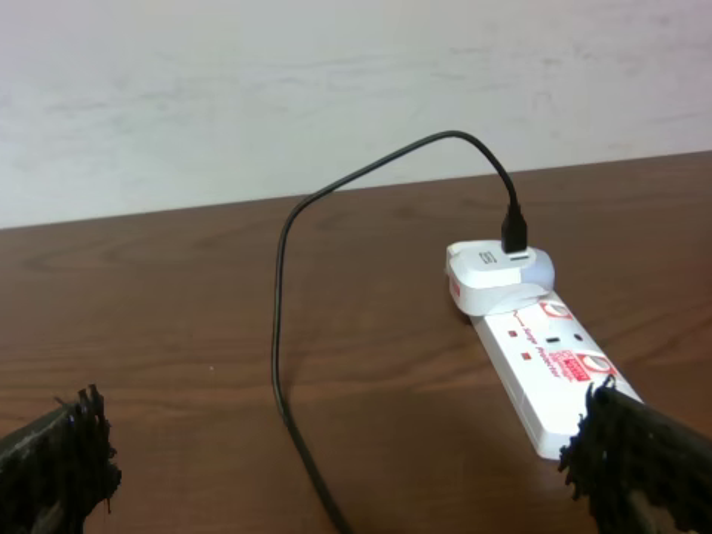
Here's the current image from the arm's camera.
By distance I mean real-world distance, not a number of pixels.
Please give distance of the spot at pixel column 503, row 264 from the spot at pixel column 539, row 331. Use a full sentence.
The 3D distance between the spot at pixel column 503, row 264 and the spot at pixel column 539, row 331 comes to 51 millimetres.
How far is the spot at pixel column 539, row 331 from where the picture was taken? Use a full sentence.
In camera coordinates, the spot at pixel column 539, row 331 has a depth of 325 millimetres.
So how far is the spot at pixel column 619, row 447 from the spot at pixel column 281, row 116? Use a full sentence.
The actual distance between the spot at pixel column 619, row 447 and the spot at pixel column 281, row 116 is close to 546 millimetres.
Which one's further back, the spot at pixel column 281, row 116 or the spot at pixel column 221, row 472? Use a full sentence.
Between the spot at pixel column 281, row 116 and the spot at pixel column 221, row 472, the more distant from the lens is the spot at pixel column 281, row 116.
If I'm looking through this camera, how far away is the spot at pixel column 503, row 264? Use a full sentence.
The camera sees the spot at pixel column 503, row 264 at a depth of 344 millimetres.
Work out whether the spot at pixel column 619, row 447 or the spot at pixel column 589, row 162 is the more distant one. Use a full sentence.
Measured from the camera, the farther of the spot at pixel column 619, row 447 and the spot at pixel column 589, row 162 is the spot at pixel column 589, row 162.
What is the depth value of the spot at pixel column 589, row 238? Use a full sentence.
From the lens, the spot at pixel column 589, row 238 is about 477 millimetres away.
